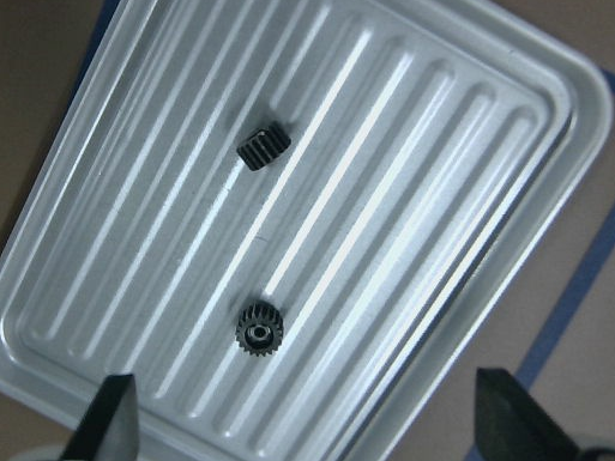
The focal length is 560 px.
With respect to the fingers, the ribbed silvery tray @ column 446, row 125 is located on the right.
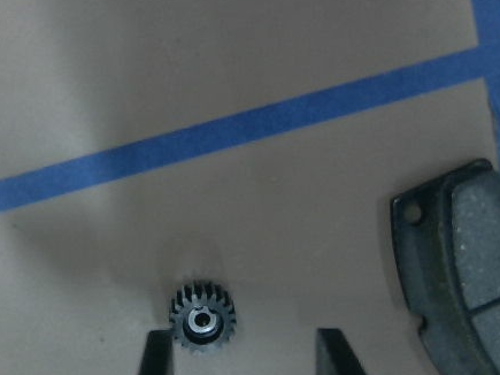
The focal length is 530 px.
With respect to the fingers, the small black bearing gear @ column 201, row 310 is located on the left.
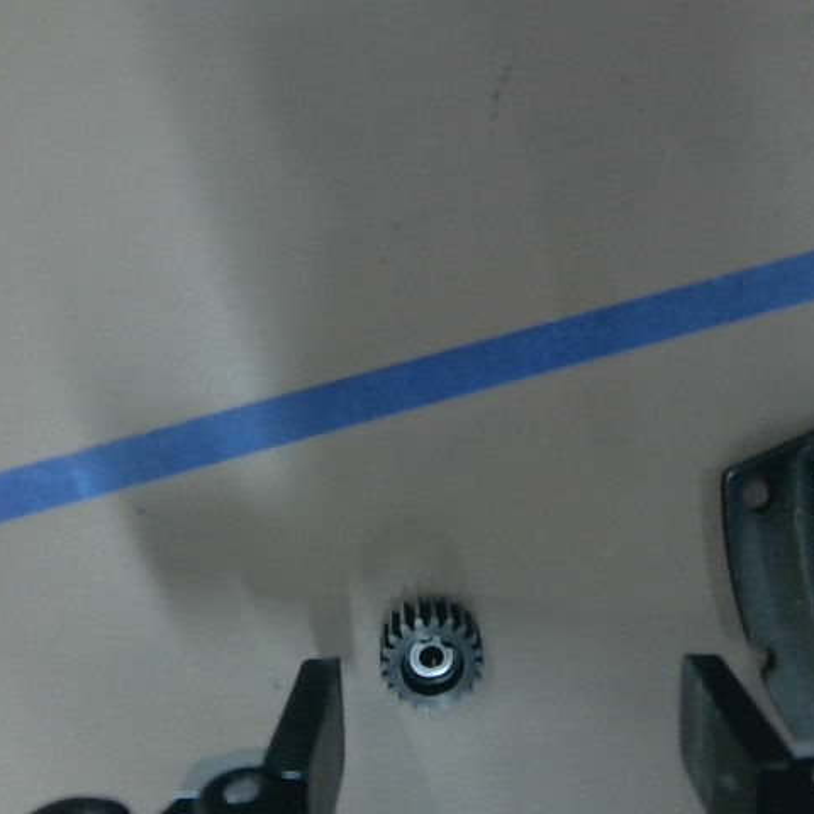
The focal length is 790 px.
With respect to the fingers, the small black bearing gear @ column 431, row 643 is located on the left.
